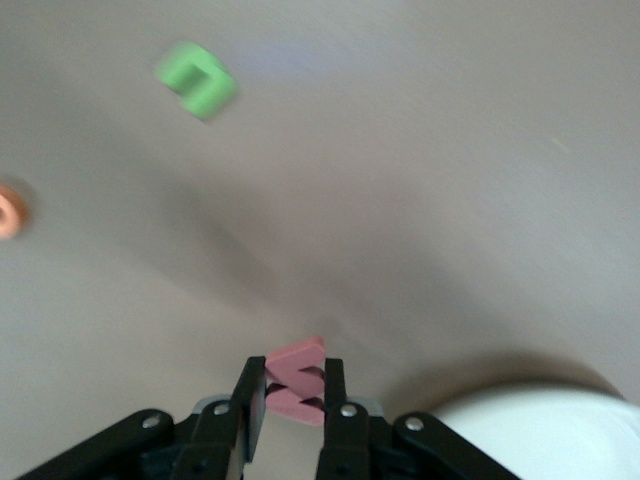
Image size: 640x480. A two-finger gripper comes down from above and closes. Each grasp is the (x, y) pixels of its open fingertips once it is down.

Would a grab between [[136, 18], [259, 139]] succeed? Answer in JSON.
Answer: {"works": true}

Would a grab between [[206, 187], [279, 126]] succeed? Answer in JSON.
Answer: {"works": false, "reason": "misses"}

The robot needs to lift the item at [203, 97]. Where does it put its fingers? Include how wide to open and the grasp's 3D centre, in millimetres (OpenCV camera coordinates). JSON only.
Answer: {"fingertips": [[165, 114], [239, 44]], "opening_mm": 46, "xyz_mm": [-54, -72, 171]}

